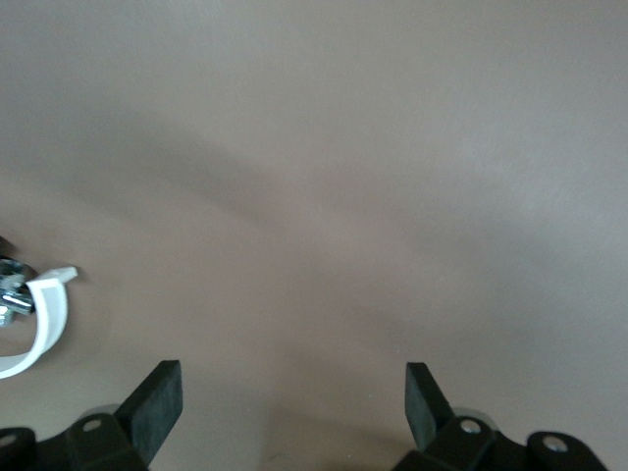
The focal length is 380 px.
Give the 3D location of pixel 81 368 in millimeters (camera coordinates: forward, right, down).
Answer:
(358, -224, 122)

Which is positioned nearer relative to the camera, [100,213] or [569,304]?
[100,213]

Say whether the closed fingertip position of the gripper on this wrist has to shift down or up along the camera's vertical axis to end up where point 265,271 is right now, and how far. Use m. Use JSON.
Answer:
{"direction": "up", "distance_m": 0.036}

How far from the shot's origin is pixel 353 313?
332 mm

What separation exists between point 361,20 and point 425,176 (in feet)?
0.39

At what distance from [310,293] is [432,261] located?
0.10 meters

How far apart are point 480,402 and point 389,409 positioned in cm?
8.8

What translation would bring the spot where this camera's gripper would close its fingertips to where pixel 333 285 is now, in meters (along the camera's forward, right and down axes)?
(0.158, 0.024, -0.024)

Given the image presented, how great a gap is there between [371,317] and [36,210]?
0.954ft

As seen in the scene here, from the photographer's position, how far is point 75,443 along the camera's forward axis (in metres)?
0.10

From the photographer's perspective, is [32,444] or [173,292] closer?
[32,444]

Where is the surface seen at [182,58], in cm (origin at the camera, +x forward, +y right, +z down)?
(26.4, -9.4, -12.7)

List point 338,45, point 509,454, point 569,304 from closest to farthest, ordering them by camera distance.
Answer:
point 509,454
point 338,45
point 569,304

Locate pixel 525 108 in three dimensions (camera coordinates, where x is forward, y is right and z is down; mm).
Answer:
(270, 149, -94)

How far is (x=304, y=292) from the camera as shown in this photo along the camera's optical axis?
0.33m

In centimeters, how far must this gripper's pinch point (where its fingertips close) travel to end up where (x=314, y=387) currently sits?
21.2

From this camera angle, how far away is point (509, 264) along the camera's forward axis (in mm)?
313

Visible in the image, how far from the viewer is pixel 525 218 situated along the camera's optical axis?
0.30 meters

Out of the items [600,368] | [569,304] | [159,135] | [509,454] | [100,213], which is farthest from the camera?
[600,368]

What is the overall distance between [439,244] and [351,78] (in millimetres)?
146

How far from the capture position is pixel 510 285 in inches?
12.57

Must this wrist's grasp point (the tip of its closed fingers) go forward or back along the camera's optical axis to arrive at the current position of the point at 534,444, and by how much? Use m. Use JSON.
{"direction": "back", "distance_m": 0.069}

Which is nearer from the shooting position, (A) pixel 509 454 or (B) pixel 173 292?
(A) pixel 509 454

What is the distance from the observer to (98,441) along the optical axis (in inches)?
3.91

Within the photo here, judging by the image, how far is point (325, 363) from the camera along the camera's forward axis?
0.35m

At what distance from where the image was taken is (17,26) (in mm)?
259

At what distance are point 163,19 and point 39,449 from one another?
259mm
